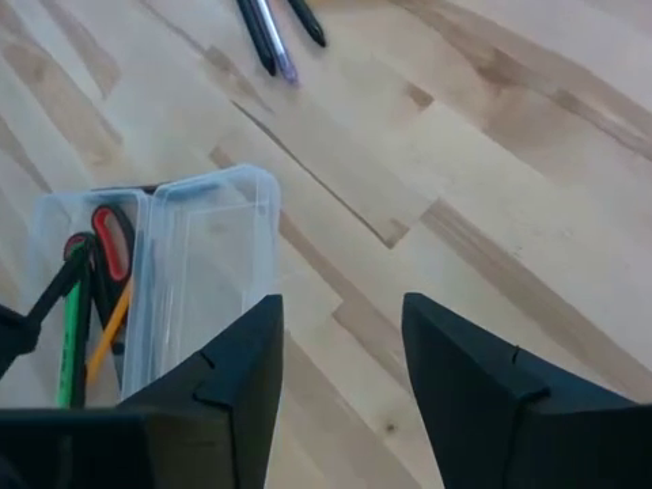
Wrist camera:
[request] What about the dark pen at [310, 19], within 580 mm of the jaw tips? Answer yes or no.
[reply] Yes
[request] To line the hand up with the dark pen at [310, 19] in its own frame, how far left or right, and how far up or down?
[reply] 10 mm left, 94 mm up
